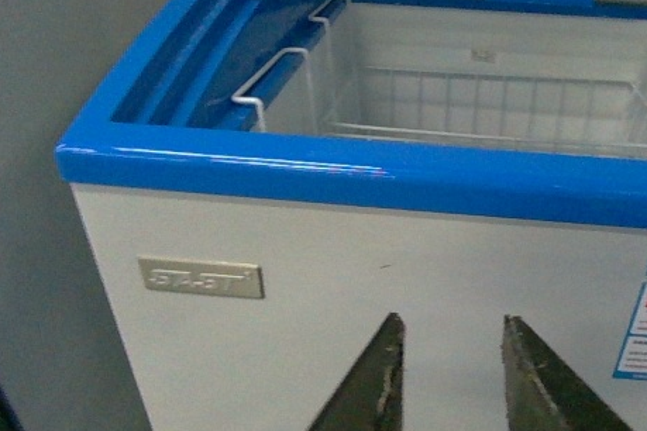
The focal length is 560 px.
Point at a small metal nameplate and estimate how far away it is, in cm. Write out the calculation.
Location: (229, 279)
Opposite edges: (142, 274), (261, 281)
Size in the image = √((261 - 142)² + (281 - 274)²) = 119 px
Actual size ≈ 6.7 cm
Distance = focal length · actual size / size in the image = 560 · 6.7 / 119 = 31.5 cm
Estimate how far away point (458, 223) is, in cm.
27.5
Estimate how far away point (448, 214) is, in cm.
27.3
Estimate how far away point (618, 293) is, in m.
0.289
